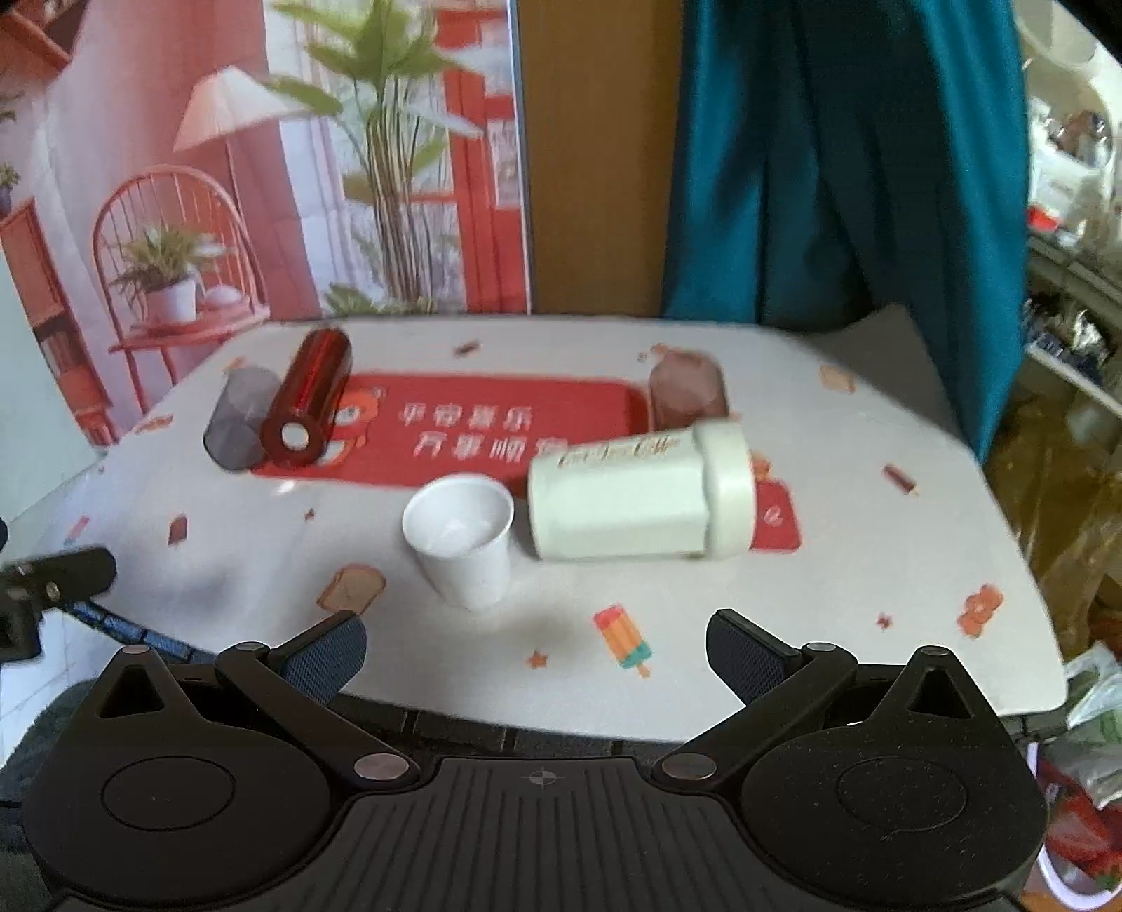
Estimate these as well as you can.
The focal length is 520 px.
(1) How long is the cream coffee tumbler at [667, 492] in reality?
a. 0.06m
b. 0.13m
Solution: b. 0.13m
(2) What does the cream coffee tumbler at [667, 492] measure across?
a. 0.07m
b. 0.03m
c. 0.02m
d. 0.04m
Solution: a. 0.07m
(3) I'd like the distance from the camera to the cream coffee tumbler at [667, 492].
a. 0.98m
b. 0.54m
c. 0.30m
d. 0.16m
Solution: c. 0.30m
